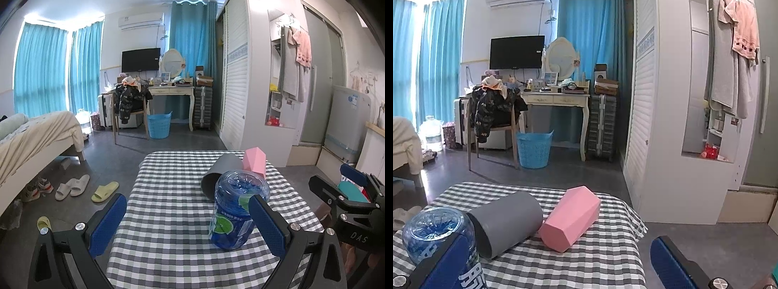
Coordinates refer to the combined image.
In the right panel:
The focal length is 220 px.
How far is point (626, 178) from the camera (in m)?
1.83
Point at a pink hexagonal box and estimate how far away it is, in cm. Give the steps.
Location: (571, 217)
Edge pixels: (554, 207), (585, 231)
Span in pixels = √((585 − 554)² + (231 − 207)²) = 39 px
Physical span ≈ 5.6 cm
Depth = focal length × physical span ÷ span in pixels = 220 × 5.6 ÷ 39 = 31.6 cm
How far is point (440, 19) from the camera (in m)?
2.52
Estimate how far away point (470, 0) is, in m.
2.31
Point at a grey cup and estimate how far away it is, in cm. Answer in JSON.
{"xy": [507, 221], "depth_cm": 27.2}
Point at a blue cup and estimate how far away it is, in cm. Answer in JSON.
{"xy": [436, 228], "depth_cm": 16.3}
